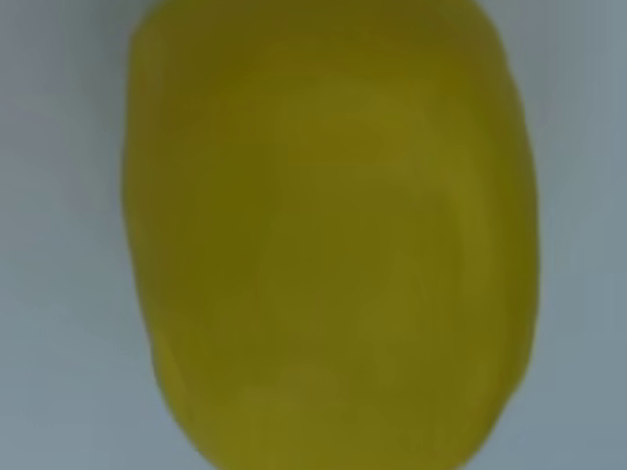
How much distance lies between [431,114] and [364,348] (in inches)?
1.18

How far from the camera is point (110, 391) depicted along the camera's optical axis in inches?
8.46

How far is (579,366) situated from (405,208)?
102 mm

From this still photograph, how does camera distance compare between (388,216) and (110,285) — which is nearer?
(388,216)

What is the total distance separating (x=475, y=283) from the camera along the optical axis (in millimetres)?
137

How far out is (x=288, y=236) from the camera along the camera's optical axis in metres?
0.134

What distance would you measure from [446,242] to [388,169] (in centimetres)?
1.2

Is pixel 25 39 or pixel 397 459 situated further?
pixel 25 39

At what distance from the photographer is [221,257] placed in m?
0.138

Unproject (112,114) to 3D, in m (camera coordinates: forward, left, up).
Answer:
(0.194, 0.033, 0.020)

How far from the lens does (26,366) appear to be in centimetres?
21.2

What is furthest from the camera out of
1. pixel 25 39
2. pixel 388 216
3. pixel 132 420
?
pixel 132 420

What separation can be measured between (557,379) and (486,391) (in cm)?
8.1

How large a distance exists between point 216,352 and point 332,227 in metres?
0.024

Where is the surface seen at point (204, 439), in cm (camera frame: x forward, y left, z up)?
(15.3, 1.5, -2.8)

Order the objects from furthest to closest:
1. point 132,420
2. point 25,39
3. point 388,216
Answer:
point 132,420
point 25,39
point 388,216

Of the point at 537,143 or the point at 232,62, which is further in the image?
the point at 537,143

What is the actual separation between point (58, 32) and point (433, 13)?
0.074 meters

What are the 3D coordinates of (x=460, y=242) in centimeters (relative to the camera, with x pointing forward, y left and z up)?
(13.5, -1.8, -0.1)

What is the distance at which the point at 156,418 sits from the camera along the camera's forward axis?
0.218m

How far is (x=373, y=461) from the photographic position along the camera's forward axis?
0.490 ft

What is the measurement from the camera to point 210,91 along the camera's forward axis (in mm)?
136

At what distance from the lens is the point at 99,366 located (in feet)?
0.698
